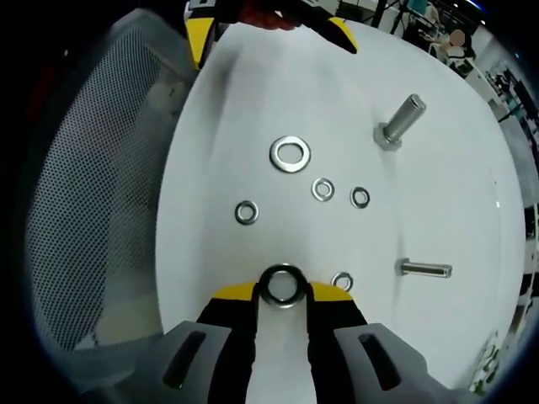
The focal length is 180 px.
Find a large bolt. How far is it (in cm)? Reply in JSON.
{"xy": [388, 134], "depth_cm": 13.8}
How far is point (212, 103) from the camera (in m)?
0.17
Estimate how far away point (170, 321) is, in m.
0.12
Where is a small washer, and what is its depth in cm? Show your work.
Pixel: (248, 204)
Opposite edges: (247, 200), (247, 225)
Size in the image = 225 - 200 = 25 px
Real size ≈ 1.9 cm
Depth = focal length · real size / size in the image = 180 · 1.9 / 25 = 13.7 cm
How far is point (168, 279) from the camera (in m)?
0.13
